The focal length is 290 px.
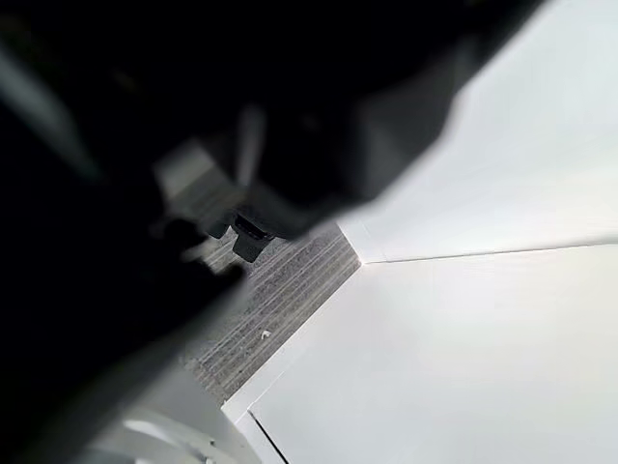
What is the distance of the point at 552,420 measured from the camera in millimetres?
279

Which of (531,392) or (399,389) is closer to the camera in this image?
(531,392)

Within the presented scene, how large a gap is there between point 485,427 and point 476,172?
39.5 centimetres

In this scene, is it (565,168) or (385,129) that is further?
(565,168)

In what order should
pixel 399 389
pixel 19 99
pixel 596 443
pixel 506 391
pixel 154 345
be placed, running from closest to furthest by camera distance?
pixel 19 99 < pixel 154 345 < pixel 596 443 < pixel 506 391 < pixel 399 389

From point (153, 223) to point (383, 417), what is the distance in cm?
50.4

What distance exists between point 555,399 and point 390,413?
23.9 cm

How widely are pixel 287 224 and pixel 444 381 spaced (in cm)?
45.0

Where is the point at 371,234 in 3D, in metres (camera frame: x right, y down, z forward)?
(0.124, -0.029, 0.739)

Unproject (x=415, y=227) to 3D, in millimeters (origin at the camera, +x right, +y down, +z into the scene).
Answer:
(210, -41, 653)

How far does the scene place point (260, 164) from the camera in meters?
0.05

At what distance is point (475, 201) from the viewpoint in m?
0.50

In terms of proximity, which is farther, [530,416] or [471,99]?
[471,99]

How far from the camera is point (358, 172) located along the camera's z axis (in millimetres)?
58

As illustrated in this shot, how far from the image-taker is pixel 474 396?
1.222 feet

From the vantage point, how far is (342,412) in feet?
1.71

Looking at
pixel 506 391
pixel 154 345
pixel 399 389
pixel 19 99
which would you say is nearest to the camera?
pixel 19 99

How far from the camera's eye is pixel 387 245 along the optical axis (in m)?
0.73

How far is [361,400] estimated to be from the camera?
509mm

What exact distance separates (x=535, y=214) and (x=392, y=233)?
336 mm

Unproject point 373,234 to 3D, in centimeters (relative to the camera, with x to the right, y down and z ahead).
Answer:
(12.9, -2.9, 73.7)

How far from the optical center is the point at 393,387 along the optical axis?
0.48 metres

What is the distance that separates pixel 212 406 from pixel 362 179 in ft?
0.55
